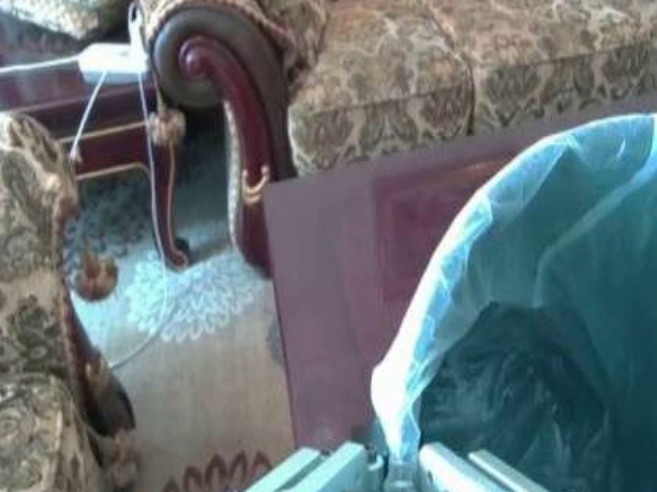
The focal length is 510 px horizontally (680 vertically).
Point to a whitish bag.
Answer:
[634, 276]

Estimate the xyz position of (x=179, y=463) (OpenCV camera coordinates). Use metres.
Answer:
(-0.351, 0.388, 1.223)

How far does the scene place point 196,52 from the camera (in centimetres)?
126.7

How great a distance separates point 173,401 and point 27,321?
52.3 centimetres

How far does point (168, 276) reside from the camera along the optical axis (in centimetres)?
160.4

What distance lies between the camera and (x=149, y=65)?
129.1 centimetres

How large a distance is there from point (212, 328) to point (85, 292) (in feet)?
1.378

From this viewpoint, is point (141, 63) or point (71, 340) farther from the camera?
point (141, 63)

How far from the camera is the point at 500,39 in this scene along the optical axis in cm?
145.0

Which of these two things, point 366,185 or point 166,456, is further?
point 166,456

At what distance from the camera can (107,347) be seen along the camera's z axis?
146.5 centimetres

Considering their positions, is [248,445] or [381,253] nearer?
[381,253]

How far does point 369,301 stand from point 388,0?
1.160 meters

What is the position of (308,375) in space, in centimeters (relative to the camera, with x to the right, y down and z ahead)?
(-2.6, 13.4, 70.1)

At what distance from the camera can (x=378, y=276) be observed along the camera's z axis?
80.9 centimetres

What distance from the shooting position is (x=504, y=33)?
4.844 ft

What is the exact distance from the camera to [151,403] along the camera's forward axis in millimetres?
1334

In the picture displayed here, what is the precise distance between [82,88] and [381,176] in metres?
0.860
